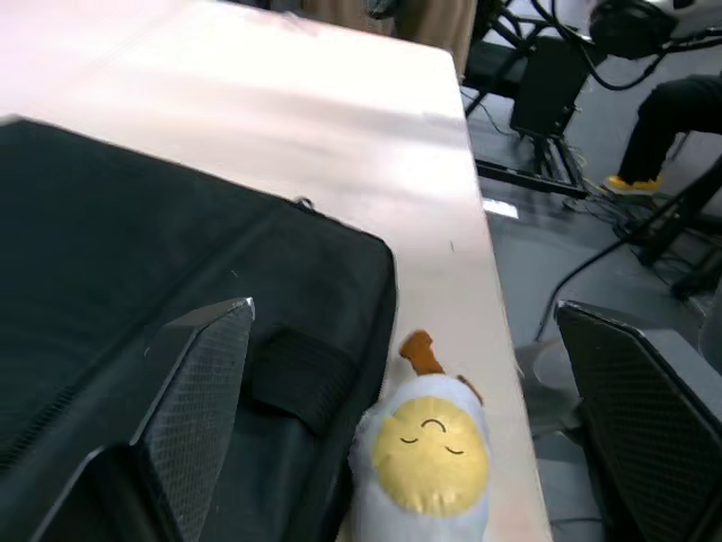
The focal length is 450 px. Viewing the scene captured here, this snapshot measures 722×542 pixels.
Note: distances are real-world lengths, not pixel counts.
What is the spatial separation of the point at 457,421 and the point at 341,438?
0.150ft

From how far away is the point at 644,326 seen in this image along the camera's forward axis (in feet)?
0.251

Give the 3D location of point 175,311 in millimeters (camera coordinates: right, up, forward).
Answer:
(-85, -19, 202)

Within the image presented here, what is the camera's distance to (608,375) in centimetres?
8.2

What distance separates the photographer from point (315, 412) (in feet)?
0.570

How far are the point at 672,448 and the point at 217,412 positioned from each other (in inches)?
2.90

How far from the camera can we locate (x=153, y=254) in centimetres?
22.5

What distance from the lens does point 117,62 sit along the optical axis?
1.574 feet

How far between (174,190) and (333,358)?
149 millimetres

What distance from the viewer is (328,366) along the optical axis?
19.2 cm

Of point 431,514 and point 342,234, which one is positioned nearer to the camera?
point 431,514

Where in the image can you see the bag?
(114, 227)

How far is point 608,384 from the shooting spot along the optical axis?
0.081m

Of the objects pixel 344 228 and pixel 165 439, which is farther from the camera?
pixel 344 228

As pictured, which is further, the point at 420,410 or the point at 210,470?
the point at 420,410

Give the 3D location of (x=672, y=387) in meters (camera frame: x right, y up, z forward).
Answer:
(0.047, -0.018, 0.065)

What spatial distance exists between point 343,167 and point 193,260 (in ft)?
0.653

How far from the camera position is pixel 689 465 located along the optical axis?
2.43 inches
